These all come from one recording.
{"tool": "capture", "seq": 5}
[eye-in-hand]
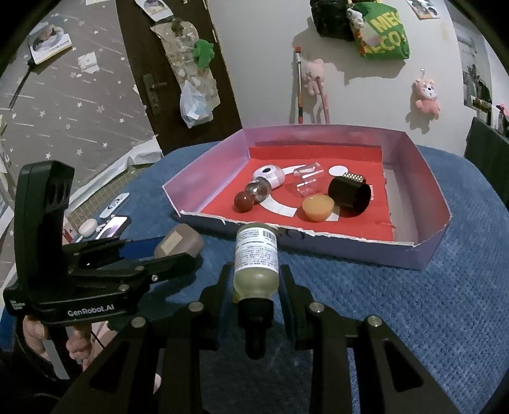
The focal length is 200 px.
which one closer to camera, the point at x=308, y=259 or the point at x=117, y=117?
the point at x=308, y=259

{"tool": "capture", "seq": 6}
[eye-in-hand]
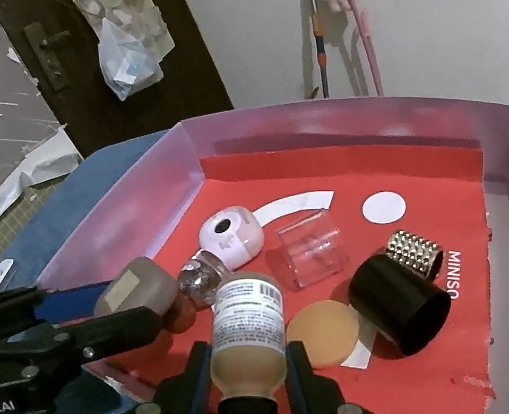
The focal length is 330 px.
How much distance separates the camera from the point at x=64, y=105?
0.859 m

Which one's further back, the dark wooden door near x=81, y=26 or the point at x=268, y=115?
the dark wooden door near x=81, y=26

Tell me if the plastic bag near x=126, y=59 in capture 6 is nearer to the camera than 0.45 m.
no

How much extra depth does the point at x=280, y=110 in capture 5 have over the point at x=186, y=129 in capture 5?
0.241 m

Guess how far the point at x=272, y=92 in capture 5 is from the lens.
1.211 m

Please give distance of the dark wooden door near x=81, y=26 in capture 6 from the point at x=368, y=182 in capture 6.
1.099 m

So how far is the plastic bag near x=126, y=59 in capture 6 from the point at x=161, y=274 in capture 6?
1.022 m

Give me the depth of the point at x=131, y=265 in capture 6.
0.168 m

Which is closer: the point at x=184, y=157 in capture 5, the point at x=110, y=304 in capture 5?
the point at x=110, y=304 in capture 5

